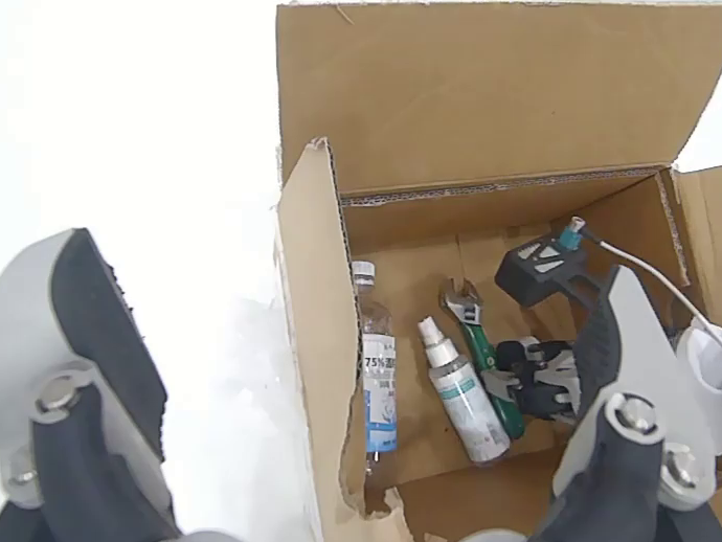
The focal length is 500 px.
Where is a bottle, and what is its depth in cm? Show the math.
Pixel: (466, 402)
Edges: (424, 319), (495, 459)
Apparent size = √((495 − 424)² + (459 − 319)²) = 157 px
Real size ≈ 13.5 cm
Depth = focal length × real size / apparent size = 500 × 13.5 / 157 = 43.0 cm
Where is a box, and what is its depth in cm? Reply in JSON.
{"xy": [438, 133], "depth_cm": 30.9}
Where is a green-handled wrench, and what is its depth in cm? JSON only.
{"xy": [461, 301], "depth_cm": 46.8}
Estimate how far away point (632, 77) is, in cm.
31.3
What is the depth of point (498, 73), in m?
0.287
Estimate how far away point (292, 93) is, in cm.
26.5
